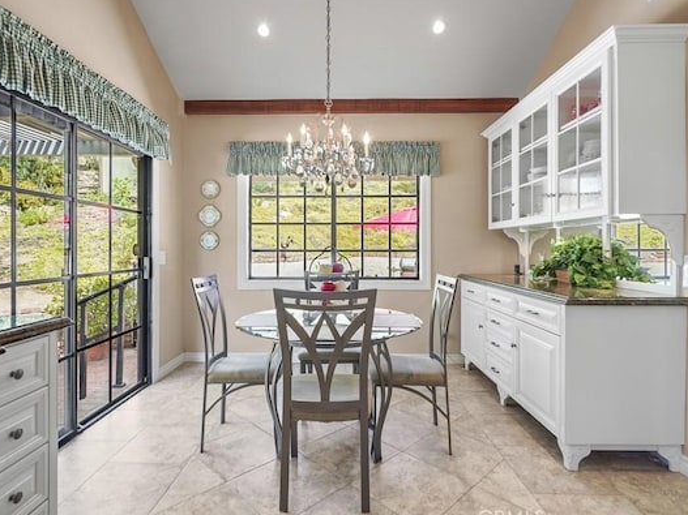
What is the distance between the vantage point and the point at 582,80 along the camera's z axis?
251 cm

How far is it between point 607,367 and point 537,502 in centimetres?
83

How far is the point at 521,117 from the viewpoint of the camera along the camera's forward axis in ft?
10.8

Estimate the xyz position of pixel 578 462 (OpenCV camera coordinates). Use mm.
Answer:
(1304, 1139, 2238)

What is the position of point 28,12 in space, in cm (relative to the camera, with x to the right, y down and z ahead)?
(-172, -134, 208)

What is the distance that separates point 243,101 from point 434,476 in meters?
3.71

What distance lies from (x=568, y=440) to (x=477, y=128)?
304 centimetres

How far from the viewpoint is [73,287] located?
8.48 ft

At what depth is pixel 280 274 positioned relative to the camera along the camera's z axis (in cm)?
423

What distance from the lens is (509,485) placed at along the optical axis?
2072 mm

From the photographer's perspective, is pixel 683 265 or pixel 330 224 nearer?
pixel 683 265

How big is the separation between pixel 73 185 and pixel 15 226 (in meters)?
0.53

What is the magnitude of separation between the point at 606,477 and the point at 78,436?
3176mm

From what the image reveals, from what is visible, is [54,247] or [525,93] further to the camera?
[525,93]

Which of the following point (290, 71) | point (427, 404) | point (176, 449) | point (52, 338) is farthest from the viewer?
point (290, 71)

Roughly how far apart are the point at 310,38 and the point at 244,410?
3.15 meters

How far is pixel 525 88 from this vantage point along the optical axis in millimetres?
3886

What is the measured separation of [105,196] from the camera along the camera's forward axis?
2.95 m

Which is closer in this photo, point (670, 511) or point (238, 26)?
point (670, 511)

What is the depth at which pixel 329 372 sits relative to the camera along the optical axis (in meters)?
1.86

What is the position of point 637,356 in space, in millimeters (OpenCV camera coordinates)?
(1608, 542, 2203)

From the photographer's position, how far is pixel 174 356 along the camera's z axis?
155 inches

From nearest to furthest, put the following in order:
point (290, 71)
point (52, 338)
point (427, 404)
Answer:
point (52, 338) → point (427, 404) → point (290, 71)
